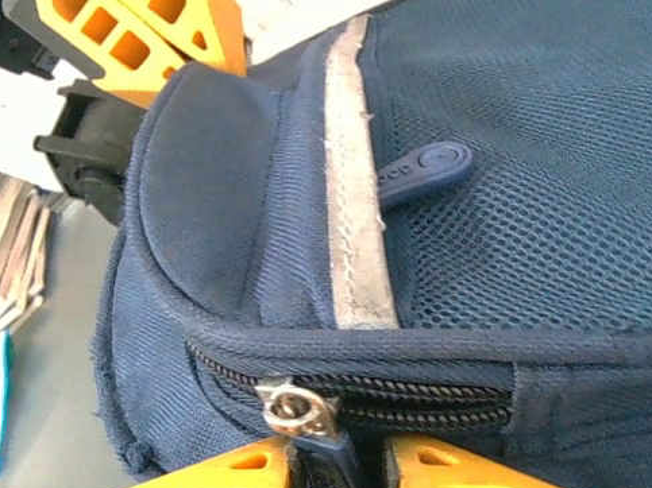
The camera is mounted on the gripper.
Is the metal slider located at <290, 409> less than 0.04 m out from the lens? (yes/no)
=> no
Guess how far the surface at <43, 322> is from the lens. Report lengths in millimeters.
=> 662 mm, roughly.
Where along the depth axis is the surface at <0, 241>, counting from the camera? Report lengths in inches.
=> Close to 27.8 in.
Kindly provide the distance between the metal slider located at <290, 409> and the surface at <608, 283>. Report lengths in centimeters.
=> approx 5.4 cm
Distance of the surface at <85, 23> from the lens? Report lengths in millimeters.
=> Roughly 175 mm.
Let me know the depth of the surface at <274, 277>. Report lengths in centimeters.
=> 9.6 cm, roughly.
